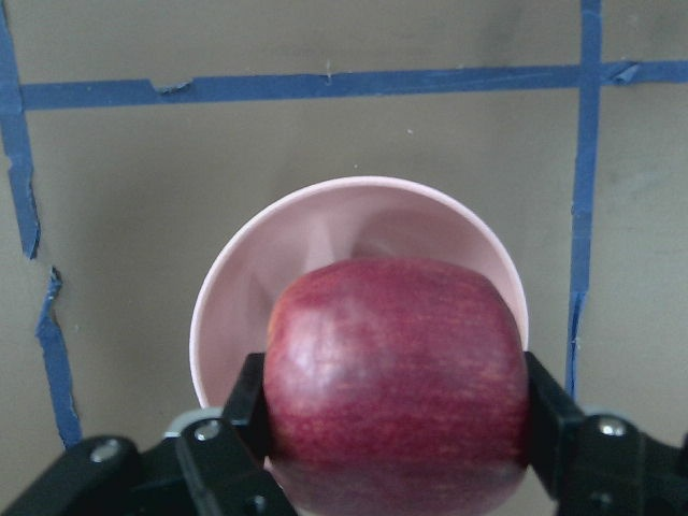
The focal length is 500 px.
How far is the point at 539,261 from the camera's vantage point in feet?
0.789

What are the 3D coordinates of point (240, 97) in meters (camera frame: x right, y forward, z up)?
(-0.046, 0.206, 0.065)

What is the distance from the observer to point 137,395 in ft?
0.741

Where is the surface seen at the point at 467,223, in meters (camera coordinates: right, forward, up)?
(0.040, 0.174, 0.011)

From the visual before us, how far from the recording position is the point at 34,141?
0.652 ft

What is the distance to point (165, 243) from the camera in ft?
0.702

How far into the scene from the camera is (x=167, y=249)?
0.215 metres

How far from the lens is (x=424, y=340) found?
0.372 ft

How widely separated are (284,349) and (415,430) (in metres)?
0.036

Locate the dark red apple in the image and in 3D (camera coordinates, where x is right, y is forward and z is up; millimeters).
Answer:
(397, 376), at (10, 111, -27)

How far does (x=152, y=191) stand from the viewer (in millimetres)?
209

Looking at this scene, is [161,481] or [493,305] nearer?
[161,481]

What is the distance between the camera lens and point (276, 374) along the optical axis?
4.78 inches

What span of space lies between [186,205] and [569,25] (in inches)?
7.22

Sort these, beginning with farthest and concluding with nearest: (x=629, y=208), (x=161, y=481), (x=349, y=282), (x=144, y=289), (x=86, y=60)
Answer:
(x=629, y=208) > (x=144, y=289) > (x=86, y=60) > (x=349, y=282) > (x=161, y=481)

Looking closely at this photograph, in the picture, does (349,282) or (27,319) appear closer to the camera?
(349,282)

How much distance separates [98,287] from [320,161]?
10.9cm

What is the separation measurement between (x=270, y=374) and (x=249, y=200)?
0.356ft
